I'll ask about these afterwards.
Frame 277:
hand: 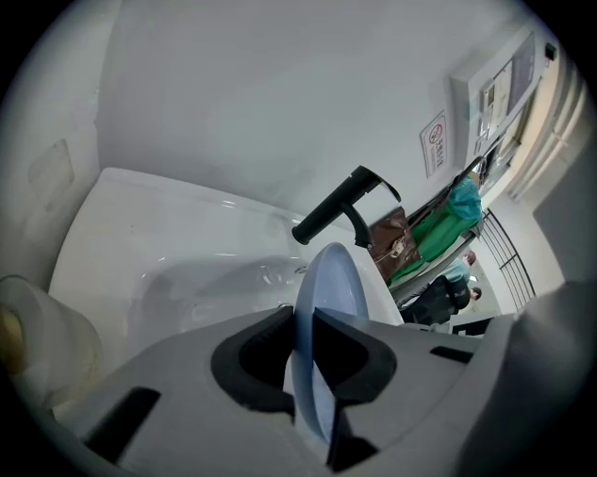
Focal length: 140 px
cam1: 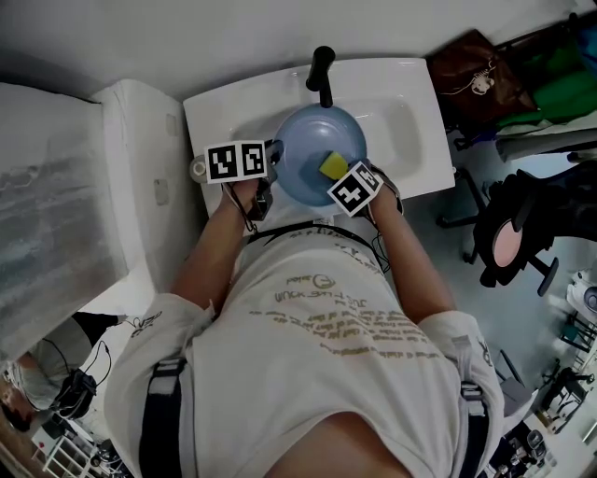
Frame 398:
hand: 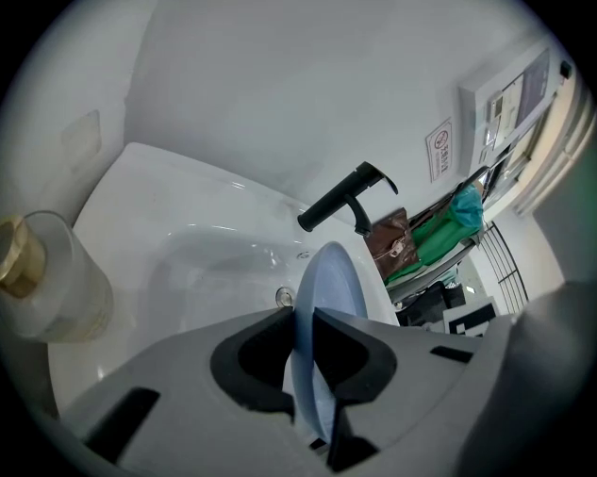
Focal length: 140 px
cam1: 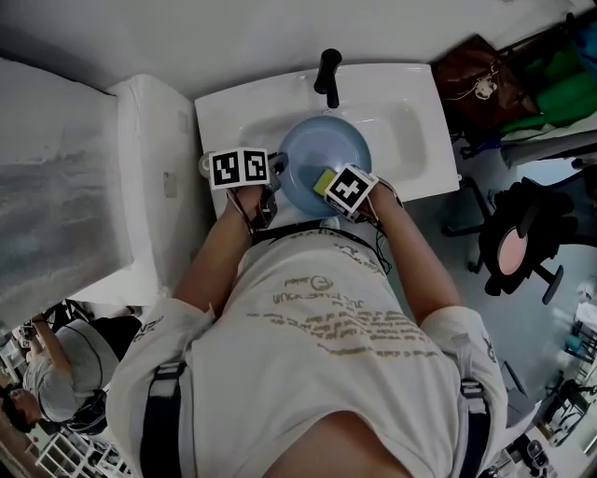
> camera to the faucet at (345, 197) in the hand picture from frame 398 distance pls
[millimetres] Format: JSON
{"result_mm": 245}
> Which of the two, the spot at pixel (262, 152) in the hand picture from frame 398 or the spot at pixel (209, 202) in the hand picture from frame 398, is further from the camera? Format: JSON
{"result": "spot at pixel (262, 152) in the hand picture from frame 398"}
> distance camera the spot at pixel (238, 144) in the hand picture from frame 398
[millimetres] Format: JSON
{"result_mm": 220}
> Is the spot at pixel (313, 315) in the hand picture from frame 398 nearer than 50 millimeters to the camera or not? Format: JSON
{"result": false}
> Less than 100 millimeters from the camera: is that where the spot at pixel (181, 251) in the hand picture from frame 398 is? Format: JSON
{"result": false}
